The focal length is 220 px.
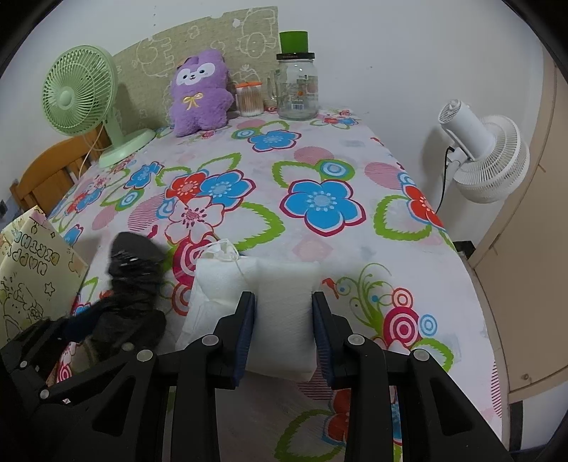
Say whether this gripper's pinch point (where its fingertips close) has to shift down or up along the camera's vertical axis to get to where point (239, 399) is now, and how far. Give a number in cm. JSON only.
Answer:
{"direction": "down", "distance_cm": 5.4}

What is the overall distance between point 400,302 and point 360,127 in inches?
13.55

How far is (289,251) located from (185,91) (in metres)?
0.41

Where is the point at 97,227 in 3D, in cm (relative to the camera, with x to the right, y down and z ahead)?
(-25.0, -2.1, 21.8)

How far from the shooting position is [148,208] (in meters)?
0.23

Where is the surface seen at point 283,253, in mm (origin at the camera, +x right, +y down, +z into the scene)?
(1, 7, 170)

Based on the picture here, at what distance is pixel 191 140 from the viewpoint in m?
0.36

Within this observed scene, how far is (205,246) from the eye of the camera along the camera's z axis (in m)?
0.18

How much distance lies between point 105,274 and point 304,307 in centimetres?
19.8

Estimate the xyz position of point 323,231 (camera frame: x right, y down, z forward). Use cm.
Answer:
(3.4, -1.0, 18.3)

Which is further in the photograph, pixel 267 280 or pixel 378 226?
pixel 378 226

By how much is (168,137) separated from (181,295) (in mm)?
422

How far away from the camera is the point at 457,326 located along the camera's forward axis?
114 millimetres

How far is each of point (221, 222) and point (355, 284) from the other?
5.10 inches

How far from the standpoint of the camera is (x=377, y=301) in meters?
0.14

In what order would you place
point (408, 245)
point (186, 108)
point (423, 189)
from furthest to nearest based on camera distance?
point (423, 189) > point (186, 108) > point (408, 245)

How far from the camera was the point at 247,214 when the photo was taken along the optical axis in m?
0.20

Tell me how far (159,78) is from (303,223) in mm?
570

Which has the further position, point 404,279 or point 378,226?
point 378,226

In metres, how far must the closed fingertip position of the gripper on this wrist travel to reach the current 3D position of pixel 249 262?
0.03

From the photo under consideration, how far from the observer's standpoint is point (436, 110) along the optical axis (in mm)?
441

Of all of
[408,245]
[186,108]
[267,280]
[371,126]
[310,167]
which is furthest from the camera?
[371,126]

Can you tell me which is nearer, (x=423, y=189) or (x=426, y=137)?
(x=426, y=137)

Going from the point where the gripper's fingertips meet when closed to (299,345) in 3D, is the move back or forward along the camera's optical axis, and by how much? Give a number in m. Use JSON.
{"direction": "back", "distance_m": 0.024}

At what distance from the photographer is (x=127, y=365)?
0.06 metres

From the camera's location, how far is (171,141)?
0.38 meters

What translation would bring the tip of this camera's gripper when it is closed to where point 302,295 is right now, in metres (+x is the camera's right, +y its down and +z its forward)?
(0.010, -0.009, -0.013)
